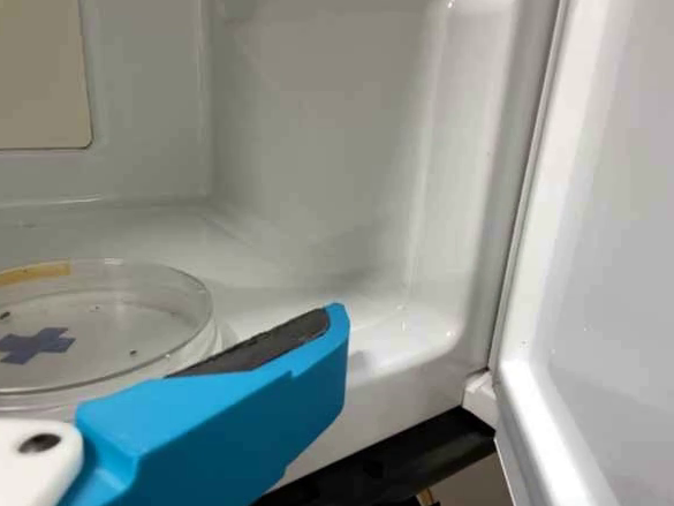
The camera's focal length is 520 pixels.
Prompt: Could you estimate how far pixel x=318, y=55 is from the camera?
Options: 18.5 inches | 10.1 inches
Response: 10.1 inches

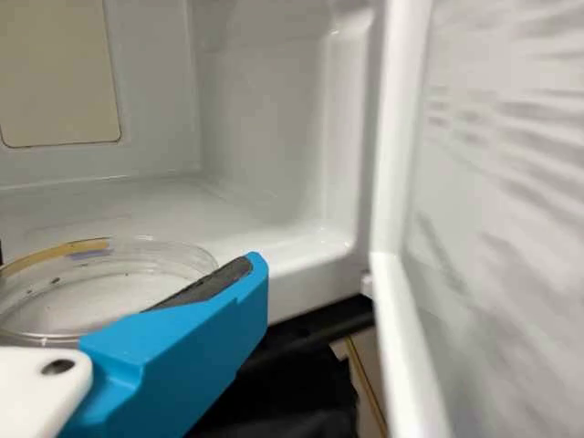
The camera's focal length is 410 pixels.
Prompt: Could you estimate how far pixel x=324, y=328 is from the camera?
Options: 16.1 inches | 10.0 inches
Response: 10.0 inches

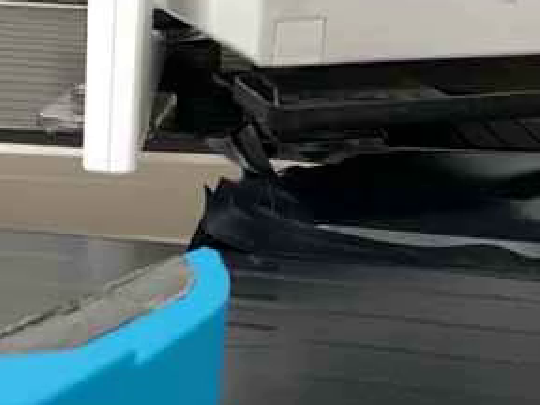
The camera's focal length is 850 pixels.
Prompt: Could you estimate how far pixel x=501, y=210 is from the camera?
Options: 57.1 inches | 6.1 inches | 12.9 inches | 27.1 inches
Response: 12.9 inches

